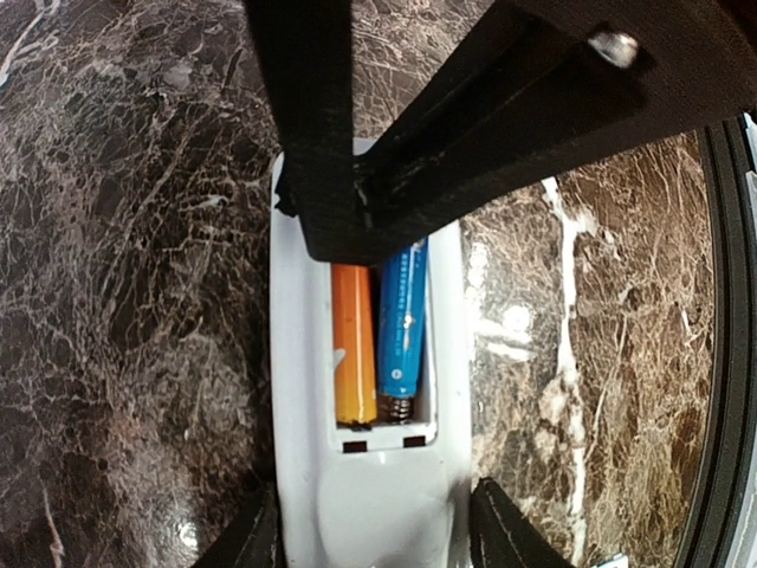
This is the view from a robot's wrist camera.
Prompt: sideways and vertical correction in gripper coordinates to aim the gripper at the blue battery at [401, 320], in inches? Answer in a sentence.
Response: The alignment correction needed for the blue battery at [401, 320] in gripper coordinates is 0.2 inches to the right and 1.7 inches up.

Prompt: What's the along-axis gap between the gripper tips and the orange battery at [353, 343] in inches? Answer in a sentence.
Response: The orange battery at [353, 343] is 0.5 inches ahead.

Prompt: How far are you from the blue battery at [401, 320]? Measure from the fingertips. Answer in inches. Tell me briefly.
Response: 1.8 inches from the fingertips.

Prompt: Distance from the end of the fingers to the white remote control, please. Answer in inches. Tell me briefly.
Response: 0.5 inches.

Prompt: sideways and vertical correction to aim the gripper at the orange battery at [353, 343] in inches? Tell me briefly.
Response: 0.2 inches to the left and 1.5 inches up, roughly.

